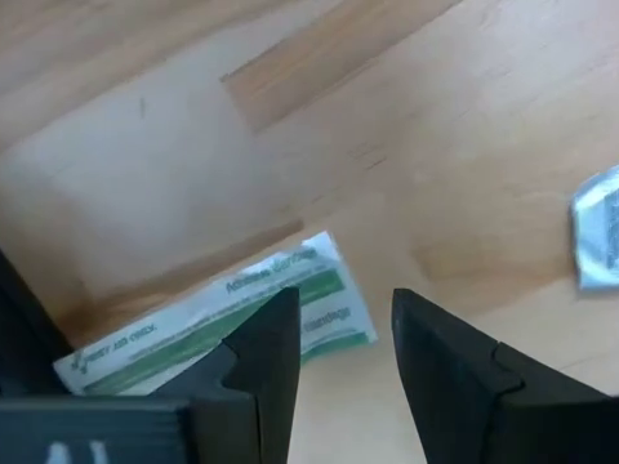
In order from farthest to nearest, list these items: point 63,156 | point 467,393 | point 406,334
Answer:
1. point 63,156
2. point 406,334
3. point 467,393

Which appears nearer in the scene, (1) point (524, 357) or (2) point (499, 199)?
(1) point (524, 357)

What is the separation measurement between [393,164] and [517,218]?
0.113 feet

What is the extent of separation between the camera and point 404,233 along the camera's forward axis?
0.109m

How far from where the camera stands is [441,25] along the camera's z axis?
0.095 meters

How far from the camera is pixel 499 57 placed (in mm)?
96

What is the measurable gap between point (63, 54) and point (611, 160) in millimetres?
137

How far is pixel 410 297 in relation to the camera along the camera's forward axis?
0.322 ft

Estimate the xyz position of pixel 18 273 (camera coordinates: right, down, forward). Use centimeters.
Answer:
(-8.5, 1.2, 12.1)

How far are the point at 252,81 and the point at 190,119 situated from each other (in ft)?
0.060

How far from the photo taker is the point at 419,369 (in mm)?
85

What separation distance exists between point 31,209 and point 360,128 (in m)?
0.093

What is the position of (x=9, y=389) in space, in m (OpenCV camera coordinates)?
(-0.079, 0.042, 0.110)

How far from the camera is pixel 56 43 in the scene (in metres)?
0.104

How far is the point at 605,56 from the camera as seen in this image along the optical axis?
0.308ft

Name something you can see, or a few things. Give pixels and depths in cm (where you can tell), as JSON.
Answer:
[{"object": "green-white strip", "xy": [226, 321]}, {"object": "wooden table", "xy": [440, 142], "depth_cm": 10.2}]

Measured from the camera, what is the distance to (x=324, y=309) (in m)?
0.115
